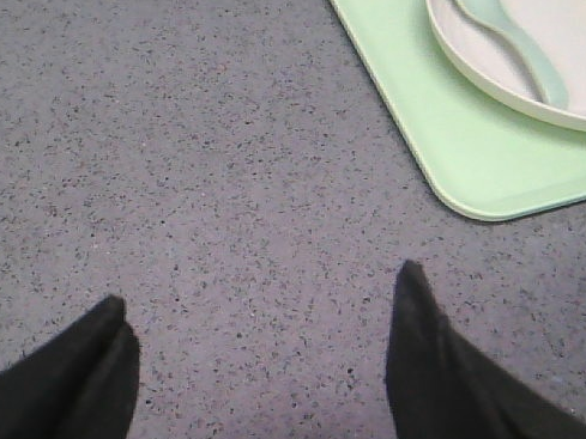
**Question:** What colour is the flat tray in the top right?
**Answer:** Pale green

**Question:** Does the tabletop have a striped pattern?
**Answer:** No, it's speckled

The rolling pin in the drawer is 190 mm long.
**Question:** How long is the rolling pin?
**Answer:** 190 mm

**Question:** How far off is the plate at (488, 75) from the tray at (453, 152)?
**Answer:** 5.2 centimetres

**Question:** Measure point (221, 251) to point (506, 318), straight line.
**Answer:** 16.0 centimetres

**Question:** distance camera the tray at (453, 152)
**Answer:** 38.0 centimetres

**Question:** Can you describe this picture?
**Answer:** A tray holding a dish with a utensil in it sits at the top right of a tabletop, with two dark gripper fingers at the bottom.

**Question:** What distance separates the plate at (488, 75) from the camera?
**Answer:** 37.7 centimetres

